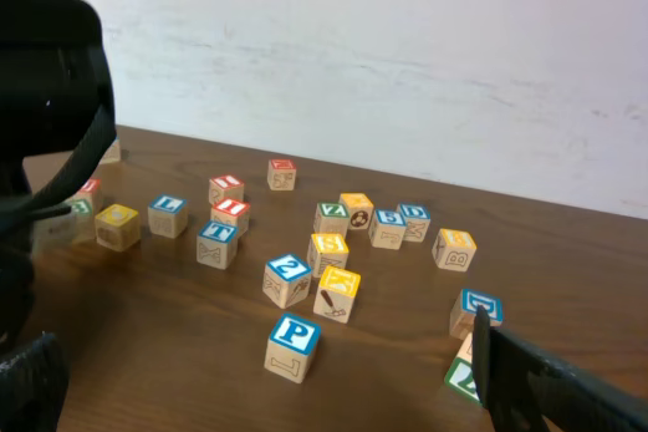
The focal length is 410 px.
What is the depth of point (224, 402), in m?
0.26
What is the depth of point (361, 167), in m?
0.61
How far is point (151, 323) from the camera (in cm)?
31.4
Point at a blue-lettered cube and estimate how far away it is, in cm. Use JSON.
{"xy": [217, 240], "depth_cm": 36.0}
